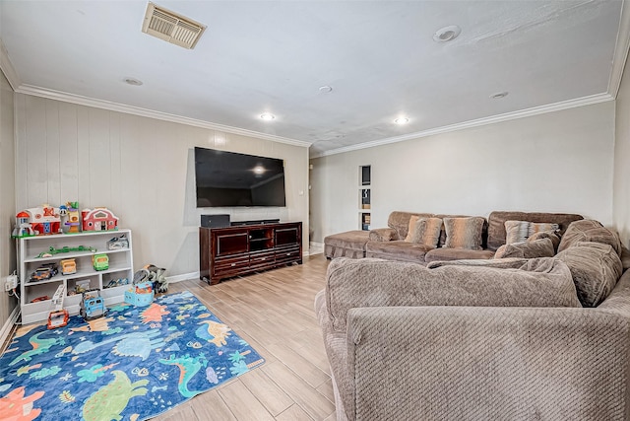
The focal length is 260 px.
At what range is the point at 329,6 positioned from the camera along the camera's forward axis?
1623mm

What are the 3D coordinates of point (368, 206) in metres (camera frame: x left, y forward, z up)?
(-1.15, 5.58, 0.08)

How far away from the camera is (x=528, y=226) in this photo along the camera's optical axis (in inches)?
128

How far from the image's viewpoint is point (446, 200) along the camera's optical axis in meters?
4.41

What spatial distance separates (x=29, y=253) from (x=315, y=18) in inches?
143

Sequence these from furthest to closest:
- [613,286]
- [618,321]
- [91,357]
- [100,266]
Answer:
[100,266] > [91,357] > [613,286] > [618,321]

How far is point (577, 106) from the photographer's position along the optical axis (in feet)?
10.6

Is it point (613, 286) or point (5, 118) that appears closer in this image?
point (613, 286)

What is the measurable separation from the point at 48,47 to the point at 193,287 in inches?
111

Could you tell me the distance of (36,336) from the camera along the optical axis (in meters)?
2.28

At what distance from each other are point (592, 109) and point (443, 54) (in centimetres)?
248

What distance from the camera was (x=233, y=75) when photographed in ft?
8.22

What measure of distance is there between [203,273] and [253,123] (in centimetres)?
238

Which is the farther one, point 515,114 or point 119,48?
point 515,114

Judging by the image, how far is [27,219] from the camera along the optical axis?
2.62 m

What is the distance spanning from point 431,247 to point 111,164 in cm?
449

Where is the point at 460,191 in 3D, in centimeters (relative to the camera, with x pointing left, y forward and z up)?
(-237, 425, 31)

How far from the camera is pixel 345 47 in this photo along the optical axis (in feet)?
6.76

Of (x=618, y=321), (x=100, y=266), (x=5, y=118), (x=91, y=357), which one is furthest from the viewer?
(x=100, y=266)

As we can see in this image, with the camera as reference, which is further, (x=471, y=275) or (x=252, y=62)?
(x=252, y=62)

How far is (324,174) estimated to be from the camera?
6379 mm

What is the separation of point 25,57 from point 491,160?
5419 millimetres

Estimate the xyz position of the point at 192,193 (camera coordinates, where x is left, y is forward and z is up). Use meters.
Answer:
(1.86, 3.94, 0.25)
